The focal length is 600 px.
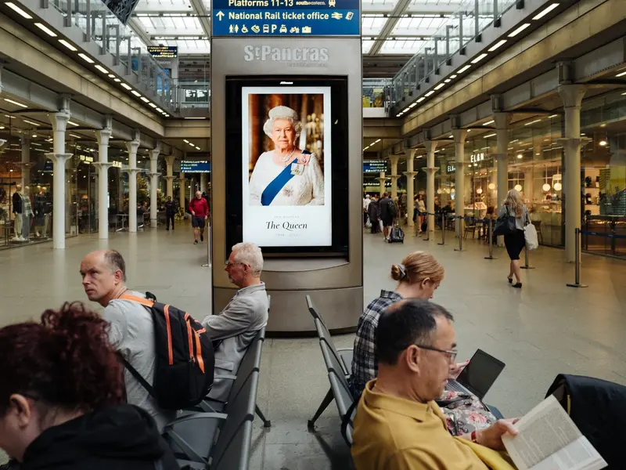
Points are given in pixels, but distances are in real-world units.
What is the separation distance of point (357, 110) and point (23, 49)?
11.4m

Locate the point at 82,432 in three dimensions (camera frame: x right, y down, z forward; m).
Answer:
(-0.51, 0.43, 1.32)

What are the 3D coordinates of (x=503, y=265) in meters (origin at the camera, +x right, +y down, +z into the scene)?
(4.69, 0.76, 14.69)

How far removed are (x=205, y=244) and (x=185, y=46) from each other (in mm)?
23453

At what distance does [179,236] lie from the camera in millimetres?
26547

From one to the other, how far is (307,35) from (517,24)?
28.2ft

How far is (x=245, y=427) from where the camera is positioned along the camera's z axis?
200 centimetres

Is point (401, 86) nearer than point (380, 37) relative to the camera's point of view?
Yes

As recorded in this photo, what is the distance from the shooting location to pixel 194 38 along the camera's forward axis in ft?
125

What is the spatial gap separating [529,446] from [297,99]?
217 inches

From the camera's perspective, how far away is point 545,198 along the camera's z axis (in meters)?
21.6

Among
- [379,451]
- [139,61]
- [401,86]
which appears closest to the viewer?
[379,451]

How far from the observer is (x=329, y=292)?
699 cm

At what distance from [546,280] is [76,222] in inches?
897

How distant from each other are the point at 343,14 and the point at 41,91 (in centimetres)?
1432

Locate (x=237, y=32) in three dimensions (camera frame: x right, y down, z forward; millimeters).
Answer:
(-877, -2349, 6930)

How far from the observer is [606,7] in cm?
1113

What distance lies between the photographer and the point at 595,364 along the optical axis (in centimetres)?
575

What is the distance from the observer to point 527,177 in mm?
23516

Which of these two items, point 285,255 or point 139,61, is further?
point 139,61

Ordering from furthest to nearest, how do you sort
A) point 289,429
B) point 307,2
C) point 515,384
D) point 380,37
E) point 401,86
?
point 380,37, point 401,86, point 307,2, point 515,384, point 289,429

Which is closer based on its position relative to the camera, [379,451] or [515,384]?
[379,451]

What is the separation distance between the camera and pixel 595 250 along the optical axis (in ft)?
60.5
